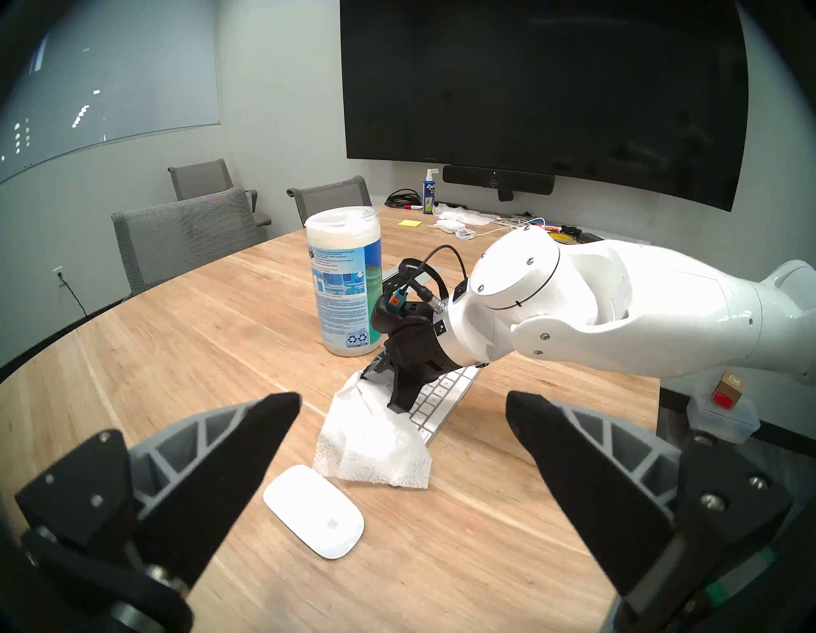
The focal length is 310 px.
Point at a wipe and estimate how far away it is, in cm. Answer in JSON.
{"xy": [370, 442], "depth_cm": 34.9}
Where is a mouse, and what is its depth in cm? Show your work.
Pixel: (314, 508)
Opposite edges: (294, 534), (336, 488)
Size in the image = sqrt((336 - 294)^2 + (534 - 488)^2) = 62 px
Real size ≈ 5.7 cm
Depth = focal length * real size / size in the image = 310 * 5.7 / 62 = 28.5 cm
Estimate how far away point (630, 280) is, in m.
0.203
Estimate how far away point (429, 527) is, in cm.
28.3
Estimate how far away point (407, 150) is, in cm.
137.2
